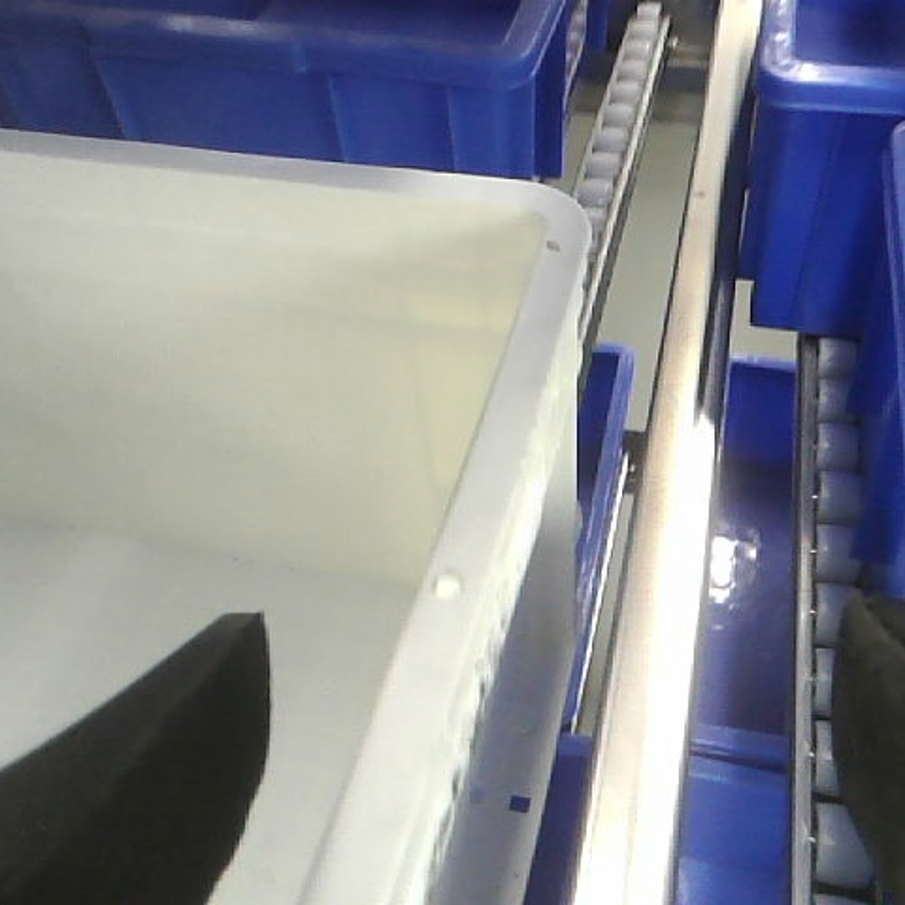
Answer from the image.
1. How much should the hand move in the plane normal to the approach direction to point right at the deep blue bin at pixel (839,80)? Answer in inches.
right: 5.5 in, up: 2.5 in
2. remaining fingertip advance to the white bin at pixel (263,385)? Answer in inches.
about 9.4 in
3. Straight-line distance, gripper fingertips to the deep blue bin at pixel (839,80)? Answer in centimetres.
about 41.3 cm
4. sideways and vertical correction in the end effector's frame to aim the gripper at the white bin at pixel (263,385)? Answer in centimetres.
left: 11.3 cm, down: 4.5 cm
